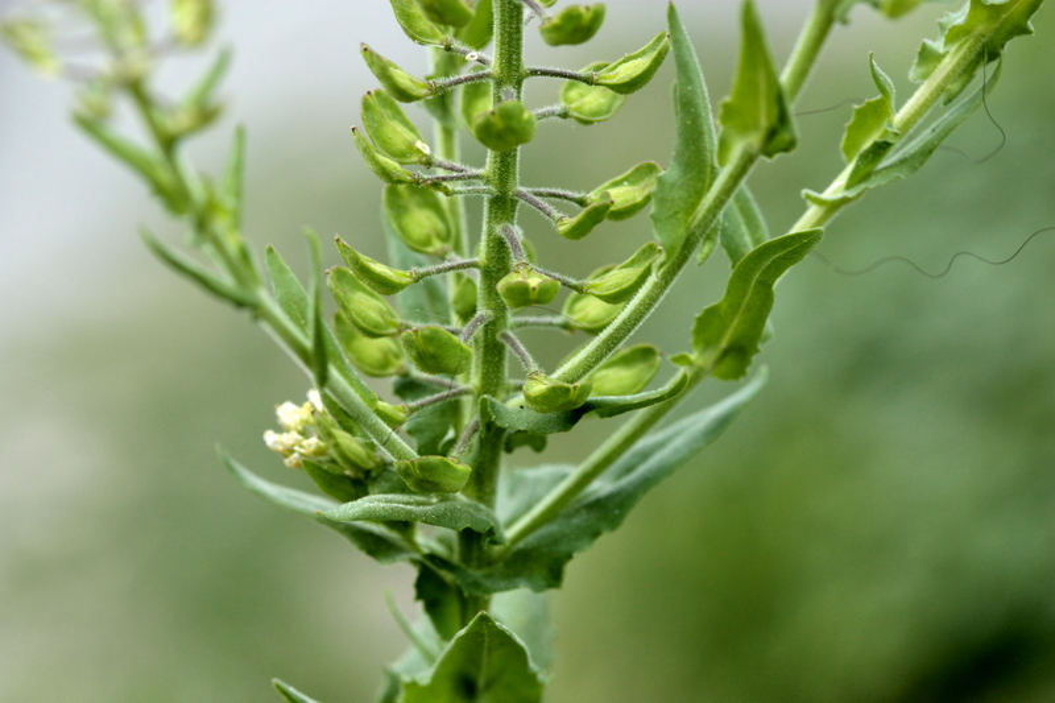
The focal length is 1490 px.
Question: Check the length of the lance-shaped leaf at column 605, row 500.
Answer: 1.1 inches.

